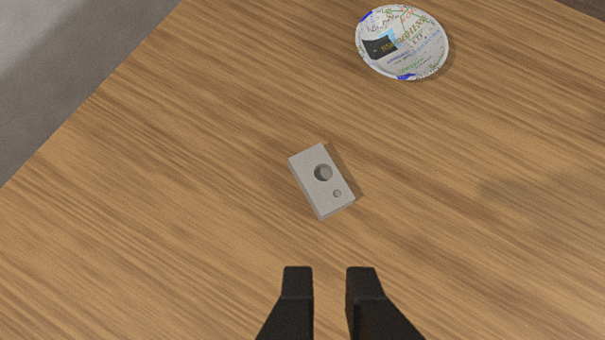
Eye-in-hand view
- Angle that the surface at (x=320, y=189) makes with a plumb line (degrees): 90
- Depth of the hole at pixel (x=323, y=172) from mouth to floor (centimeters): 1.4
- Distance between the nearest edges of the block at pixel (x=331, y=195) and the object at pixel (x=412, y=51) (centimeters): 12.0
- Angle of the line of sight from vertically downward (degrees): 22
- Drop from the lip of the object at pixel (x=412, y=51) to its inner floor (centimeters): 3.0
